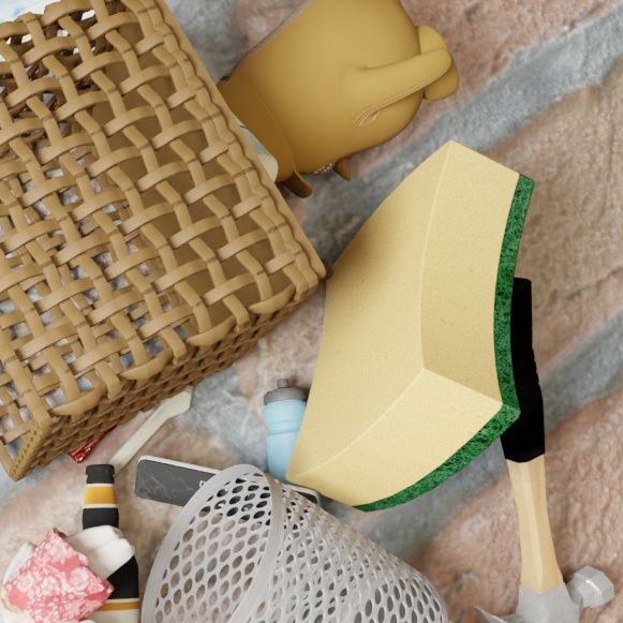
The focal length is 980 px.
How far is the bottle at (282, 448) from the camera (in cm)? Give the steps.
Edges: (284, 378), (300, 493)
Real size parallel to the image plane ≈ 9.9 cm
Apparent size = sqrt((300 - 284)^2 + (493 - 378)^2) = 116 px
Depth = focal length * real size / apparent size = 980 * 9.9 / 116 = 83.6 cm
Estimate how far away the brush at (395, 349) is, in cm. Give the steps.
Edges: (455, 141), (376, 510)
Real size parallel to the image plane ≈ 29.5 cm
Apparent size = sqrt((455 - 376)^2 + (510 - 141)^2) = 377 px
Depth = focal length * real size / apparent size = 980 * 29.5 / 377 = 76.7 cm
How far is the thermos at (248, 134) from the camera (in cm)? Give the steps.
Edges: (92, 12), (278, 171)
Real size parallel to the image plane ≈ 20.0 cm
Apparent size = sqrt((278 - 92)^2 + (171 - 12)^2) = 245 px
Depth = focal length * real size / apparent size = 980 * 20.0 / 245 = 80.0 cm
